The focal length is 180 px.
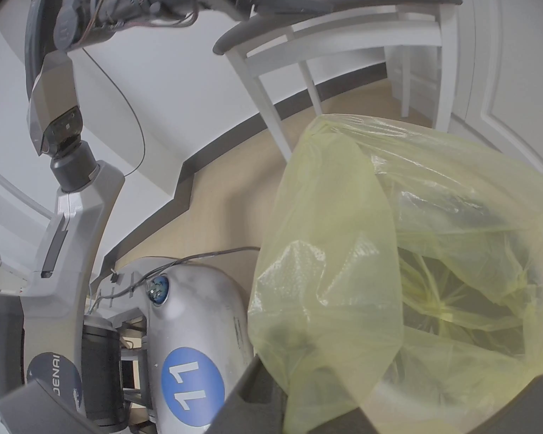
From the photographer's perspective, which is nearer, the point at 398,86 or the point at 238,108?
the point at 398,86

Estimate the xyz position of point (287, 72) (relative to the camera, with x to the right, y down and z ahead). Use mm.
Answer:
(62, -673, 733)

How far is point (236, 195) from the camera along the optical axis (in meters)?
0.720

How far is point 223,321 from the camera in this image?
0.196 meters

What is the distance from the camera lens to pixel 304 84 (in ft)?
2.565

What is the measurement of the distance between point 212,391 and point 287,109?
104.5 cm

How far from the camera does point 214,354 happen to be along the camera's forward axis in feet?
0.547

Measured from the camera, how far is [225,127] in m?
0.881

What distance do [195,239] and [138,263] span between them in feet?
1.143

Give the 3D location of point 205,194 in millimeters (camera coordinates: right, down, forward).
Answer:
(-307, -106, 836)

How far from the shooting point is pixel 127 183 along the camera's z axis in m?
0.668

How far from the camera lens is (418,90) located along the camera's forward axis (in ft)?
1.496

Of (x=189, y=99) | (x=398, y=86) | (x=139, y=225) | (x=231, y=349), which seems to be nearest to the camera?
(x=231, y=349)

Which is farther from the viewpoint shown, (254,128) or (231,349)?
(254,128)

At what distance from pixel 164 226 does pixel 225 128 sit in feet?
1.942

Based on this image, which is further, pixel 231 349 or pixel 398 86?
pixel 398 86

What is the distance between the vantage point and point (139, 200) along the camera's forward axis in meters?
0.743

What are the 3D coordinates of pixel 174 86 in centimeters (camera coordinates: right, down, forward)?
(-43.7, -58.9, 67.5)

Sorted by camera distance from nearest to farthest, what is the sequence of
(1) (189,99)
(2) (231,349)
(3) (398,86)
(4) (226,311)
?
(2) (231,349) < (4) (226,311) < (3) (398,86) < (1) (189,99)

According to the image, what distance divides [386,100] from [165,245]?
1.193 m

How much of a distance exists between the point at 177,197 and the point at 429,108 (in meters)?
1.078

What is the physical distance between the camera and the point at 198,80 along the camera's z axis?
0.686 metres

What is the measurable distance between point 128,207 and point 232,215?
55.0 cm
